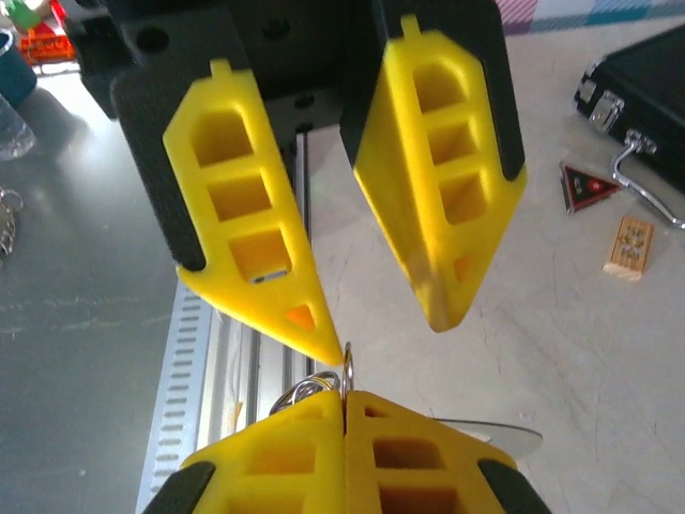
What depth would a depth sensor at the camera report for point x=665, y=416 (cm)? Digits only.
31.6

What depth would a depth sensor at the camera report for point x=419, y=35 (cm)? Digits only.
8.6

What depth would a depth sensor at the camera report for point x=192, y=157 (cm)? Digits only.
7.9

